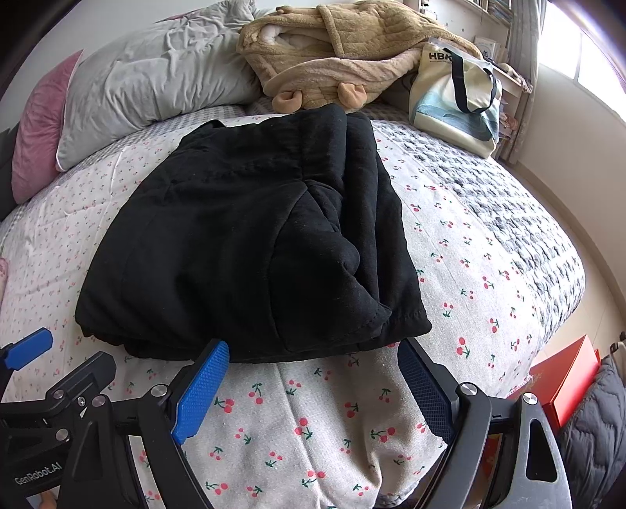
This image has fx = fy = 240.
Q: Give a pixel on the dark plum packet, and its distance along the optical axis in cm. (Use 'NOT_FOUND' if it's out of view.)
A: NOT_FOUND
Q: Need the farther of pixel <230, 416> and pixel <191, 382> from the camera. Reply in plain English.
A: Pixel <230, 416>, by depth.
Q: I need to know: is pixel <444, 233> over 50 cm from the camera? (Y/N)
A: N
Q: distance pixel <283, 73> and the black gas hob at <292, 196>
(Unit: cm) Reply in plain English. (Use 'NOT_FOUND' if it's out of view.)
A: NOT_FOUND
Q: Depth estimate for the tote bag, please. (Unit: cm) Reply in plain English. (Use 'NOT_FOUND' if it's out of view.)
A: It's roughly 40.1 cm from the lens.
